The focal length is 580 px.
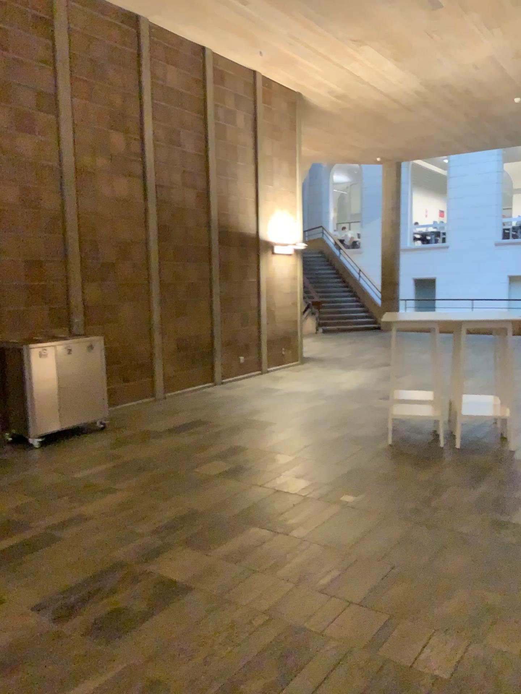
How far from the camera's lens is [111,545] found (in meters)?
3.44

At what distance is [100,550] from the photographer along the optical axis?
11.1ft

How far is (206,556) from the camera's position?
3.29m

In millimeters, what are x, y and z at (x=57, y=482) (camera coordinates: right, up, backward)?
(-1584, -1066, -4496)

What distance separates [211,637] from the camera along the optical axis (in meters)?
2.55

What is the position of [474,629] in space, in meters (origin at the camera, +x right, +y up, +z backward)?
(0.94, -1.25, -2.56)

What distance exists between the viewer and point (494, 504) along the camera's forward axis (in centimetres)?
391

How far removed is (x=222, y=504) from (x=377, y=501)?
107cm

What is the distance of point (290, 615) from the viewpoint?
2.70 meters

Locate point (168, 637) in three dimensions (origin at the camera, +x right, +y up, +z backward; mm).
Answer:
(-410, -1285, -2553)

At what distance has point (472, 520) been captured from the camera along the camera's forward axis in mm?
3662

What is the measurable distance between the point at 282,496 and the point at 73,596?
167 cm

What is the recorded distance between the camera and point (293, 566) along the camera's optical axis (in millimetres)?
3146

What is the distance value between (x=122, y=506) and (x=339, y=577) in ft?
5.55

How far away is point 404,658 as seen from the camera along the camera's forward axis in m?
2.38
